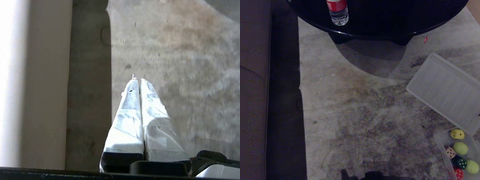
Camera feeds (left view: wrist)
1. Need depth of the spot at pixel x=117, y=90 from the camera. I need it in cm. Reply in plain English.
Approximately 64.2 cm.
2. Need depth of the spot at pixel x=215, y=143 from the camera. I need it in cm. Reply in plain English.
Approximately 61.5 cm.
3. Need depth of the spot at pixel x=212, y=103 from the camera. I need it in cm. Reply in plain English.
Approximately 64.3 cm.
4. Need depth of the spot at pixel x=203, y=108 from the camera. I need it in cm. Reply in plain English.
Approximately 63.9 cm.
